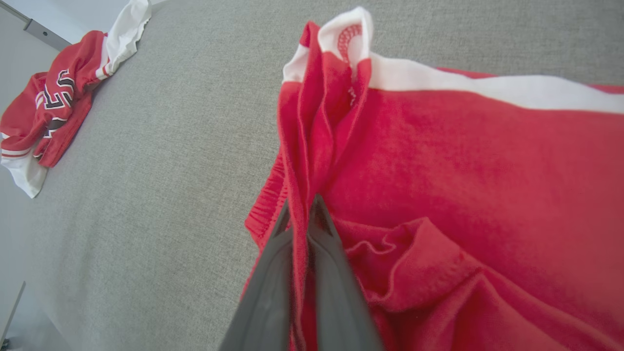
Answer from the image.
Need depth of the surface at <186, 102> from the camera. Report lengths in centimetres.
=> The depth is 23.0 centimetres.
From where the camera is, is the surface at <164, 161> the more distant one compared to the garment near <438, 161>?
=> yes
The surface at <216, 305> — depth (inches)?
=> About 6.2 inches from the camera.
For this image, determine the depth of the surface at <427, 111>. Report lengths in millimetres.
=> Around 122 millimetres.
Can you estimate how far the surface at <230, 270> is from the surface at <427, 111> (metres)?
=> About 0.153 metres, straight-line.
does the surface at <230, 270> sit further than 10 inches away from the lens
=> no
